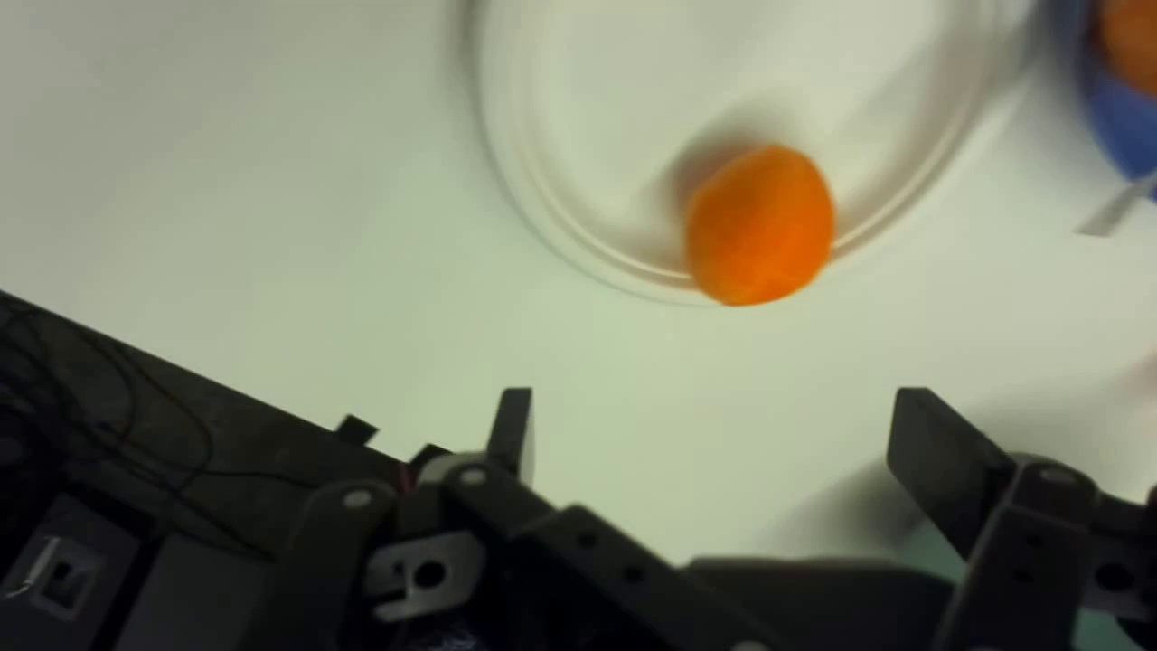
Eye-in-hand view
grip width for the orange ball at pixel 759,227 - 2.1 inches.
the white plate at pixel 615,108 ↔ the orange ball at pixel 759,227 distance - 2.5 inches.
